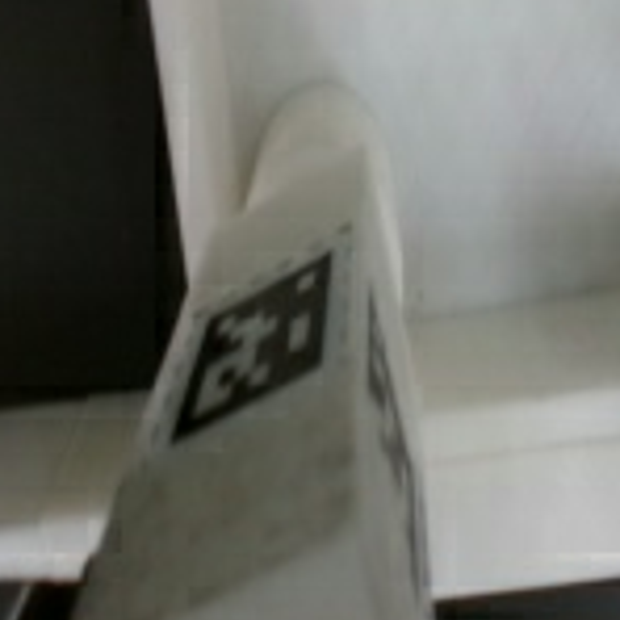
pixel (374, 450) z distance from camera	75 millimeters
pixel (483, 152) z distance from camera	147 millimeters
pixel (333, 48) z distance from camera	144 millimeters
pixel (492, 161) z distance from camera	148 millimeters
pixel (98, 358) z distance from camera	169 millimeters
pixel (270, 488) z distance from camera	68 millimeters
